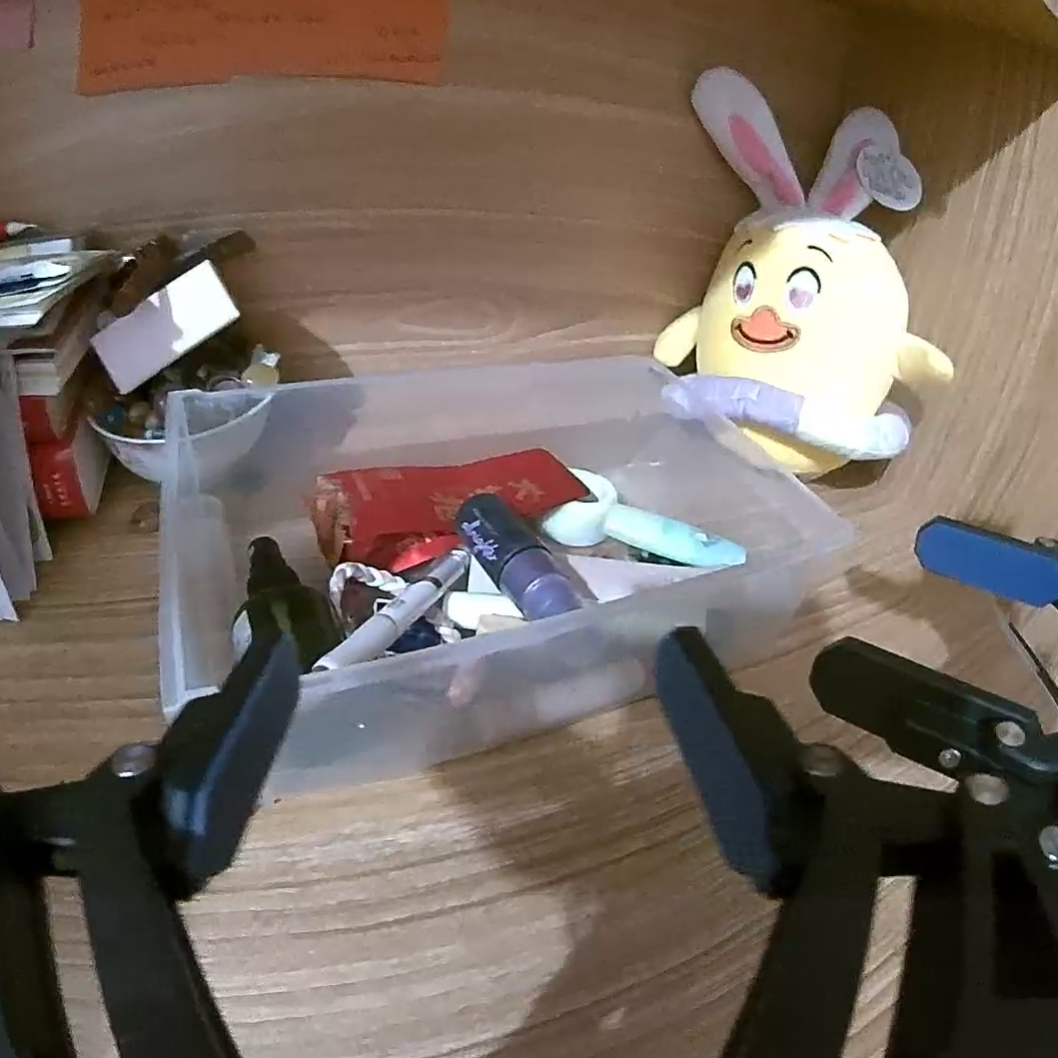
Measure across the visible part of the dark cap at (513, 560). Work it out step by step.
True size ~ 2.3 cm
Opposite edges: (492, 578), (539, 541)
Size in the image = sqrt((539 - 492)**2 + (578 - 541)**2) = 60 px
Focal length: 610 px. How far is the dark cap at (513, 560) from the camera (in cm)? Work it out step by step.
Depth = focal length * true size / size in the image = 610 * 2.3 / 60 = 23.4 cm
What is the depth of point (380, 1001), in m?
0.132
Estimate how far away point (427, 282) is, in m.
0.369
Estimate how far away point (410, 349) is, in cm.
39.2
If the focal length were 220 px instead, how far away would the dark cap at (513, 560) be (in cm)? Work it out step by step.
Depth = focal length * true size / size in the image = 220 * 2.3 / 60 = 8.4 cm
